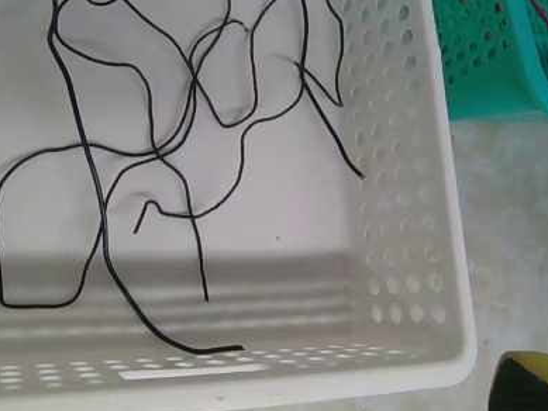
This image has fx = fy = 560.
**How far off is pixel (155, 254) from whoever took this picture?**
around 28.9 centimeters

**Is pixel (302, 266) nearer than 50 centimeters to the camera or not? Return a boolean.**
true

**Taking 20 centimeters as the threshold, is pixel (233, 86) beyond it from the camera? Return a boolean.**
true

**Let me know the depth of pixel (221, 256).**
around 30.6 centimeters

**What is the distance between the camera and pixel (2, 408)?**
around 17.5 centimeters

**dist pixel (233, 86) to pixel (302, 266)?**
around 11.3 centimeters

